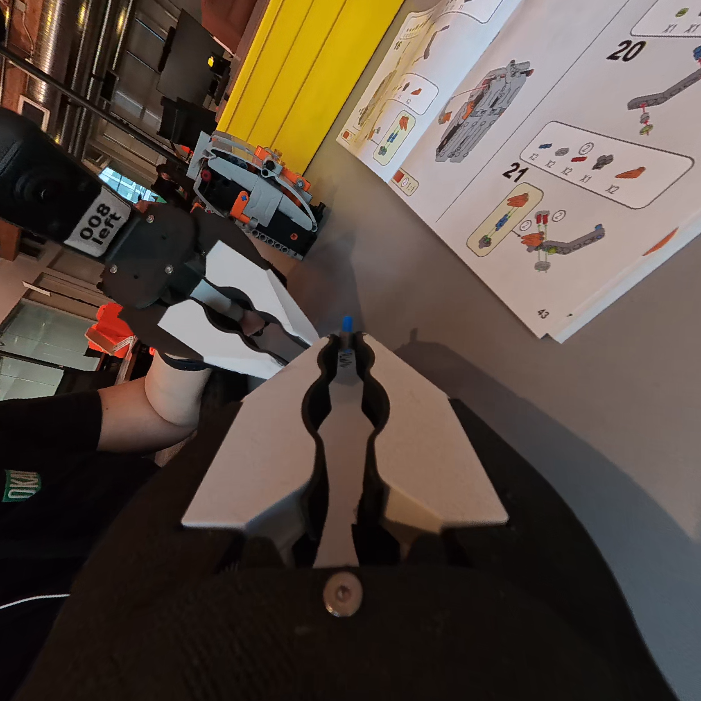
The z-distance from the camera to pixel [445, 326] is 16.6 centimetres.
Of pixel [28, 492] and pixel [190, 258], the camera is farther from pixel [28, 492].
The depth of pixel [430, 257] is 19.3 centimetres.
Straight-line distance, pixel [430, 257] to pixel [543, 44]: 11.1 centimetres.
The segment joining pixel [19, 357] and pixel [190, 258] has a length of 449.6 centimetres.
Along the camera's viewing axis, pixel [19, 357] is 332.3 centimetres out.
